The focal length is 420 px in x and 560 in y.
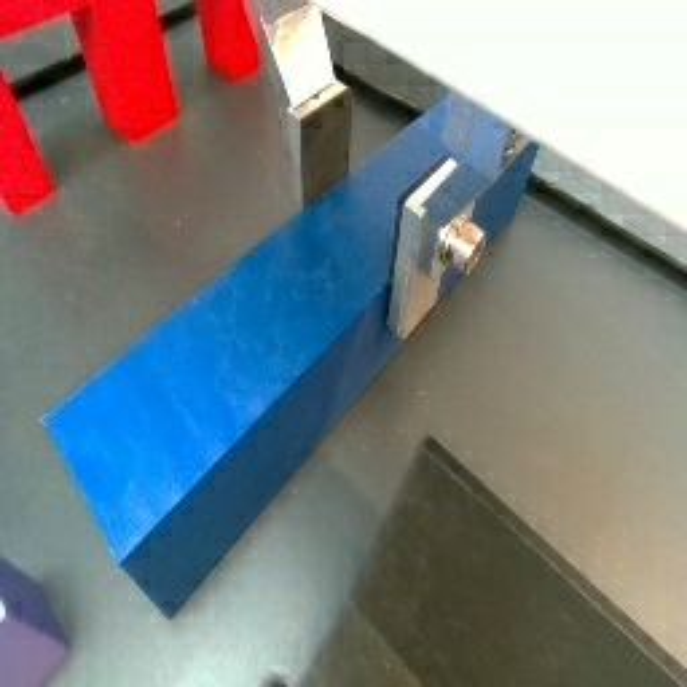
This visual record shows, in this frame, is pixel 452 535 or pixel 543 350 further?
pixel 543 350

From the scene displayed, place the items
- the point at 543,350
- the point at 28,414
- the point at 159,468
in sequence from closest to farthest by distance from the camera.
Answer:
the point at 159,468, the point at 28,414, the point at 543,350

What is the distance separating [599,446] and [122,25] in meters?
0.243

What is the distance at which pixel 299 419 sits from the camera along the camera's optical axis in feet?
0.469

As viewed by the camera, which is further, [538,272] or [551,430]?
[538,272]

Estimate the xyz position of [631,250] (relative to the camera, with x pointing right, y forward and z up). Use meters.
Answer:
(0.138, 0.194, 0.033)

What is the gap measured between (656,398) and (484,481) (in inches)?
3.00

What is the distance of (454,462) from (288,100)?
10.6 centimetres

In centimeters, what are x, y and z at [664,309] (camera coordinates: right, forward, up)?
(14.1, 17.9, 1.2)

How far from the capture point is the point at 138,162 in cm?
21.6

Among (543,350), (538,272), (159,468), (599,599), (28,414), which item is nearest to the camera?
(599,599)

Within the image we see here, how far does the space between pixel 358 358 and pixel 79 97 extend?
213 millimetres

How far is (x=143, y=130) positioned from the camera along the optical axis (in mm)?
224

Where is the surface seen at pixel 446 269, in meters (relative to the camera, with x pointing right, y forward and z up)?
(0.044, 0.164, 0.023)

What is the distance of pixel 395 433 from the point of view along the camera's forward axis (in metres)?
0.146

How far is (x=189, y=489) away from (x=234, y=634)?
0.111 ft

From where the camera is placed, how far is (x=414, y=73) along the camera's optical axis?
9.67 inches

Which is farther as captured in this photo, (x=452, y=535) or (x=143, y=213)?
(x=143, y=213)

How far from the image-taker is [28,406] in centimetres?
14.6

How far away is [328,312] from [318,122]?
2.10 inches

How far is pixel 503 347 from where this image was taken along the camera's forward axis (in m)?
0.166

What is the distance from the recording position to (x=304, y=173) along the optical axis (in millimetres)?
160

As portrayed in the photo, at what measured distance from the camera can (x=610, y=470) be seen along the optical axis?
142 mm
